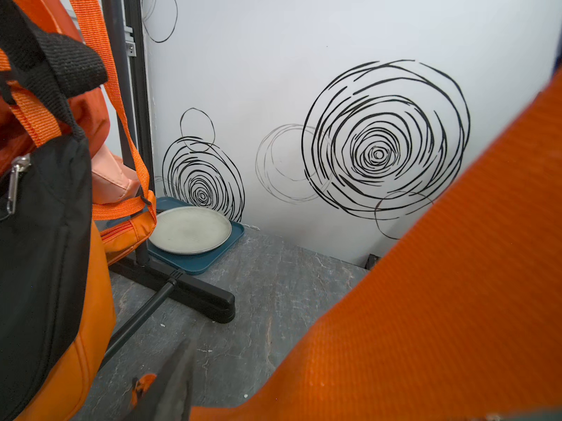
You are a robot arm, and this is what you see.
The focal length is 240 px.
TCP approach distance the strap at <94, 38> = 20 centimeters
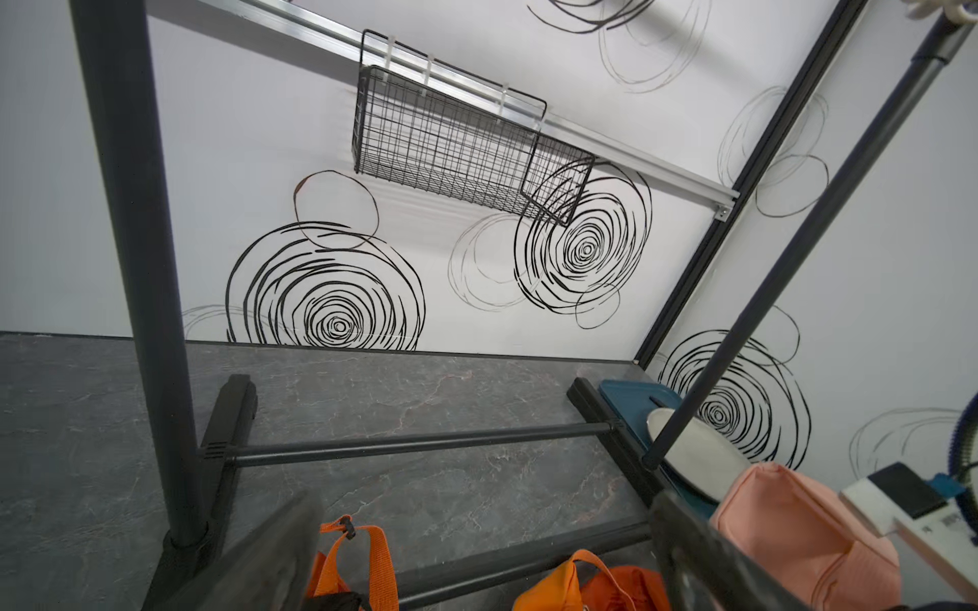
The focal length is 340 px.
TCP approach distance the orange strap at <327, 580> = 8 centimeters
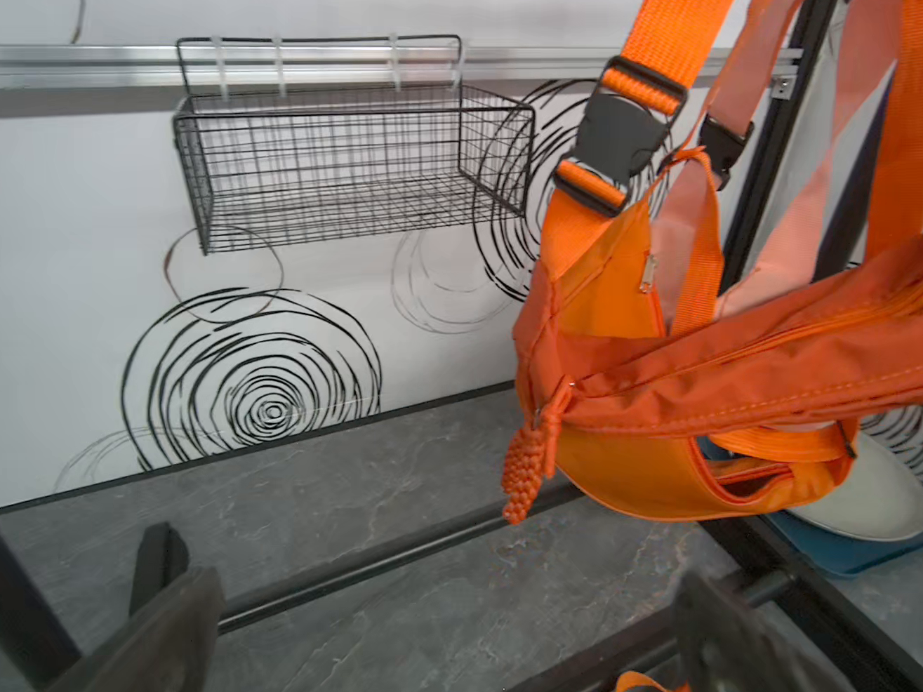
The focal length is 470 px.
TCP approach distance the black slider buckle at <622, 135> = 18 centimeters
